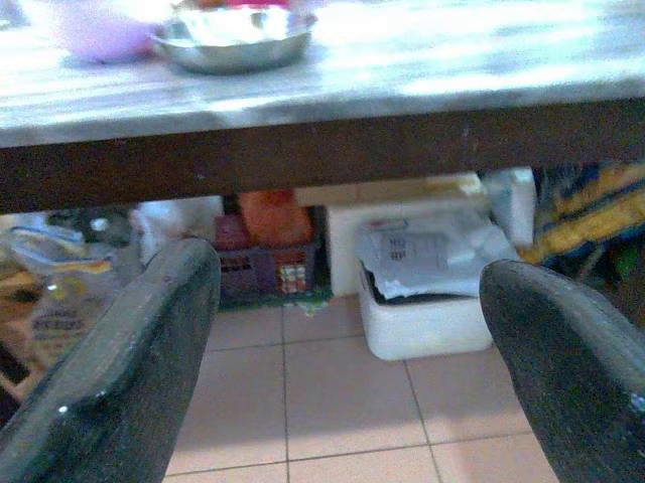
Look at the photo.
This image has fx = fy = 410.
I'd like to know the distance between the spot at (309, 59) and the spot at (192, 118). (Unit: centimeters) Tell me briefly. About 14.5cm.
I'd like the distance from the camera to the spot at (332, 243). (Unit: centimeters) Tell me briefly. Around 97.8cm.
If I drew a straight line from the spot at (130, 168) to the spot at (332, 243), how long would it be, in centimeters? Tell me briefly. Just about 67.2cm.
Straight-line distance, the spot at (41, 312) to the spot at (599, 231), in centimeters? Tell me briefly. About 111.8cm, straight-line.
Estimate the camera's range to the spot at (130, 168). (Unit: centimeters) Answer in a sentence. I'd say 33.1cm.
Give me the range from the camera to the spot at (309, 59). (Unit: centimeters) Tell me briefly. About 38.9cm.
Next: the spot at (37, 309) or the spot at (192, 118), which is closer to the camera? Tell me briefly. Should be the spot at (192, 118).
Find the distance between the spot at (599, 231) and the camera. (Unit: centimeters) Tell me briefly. Looks like 80.9cm.
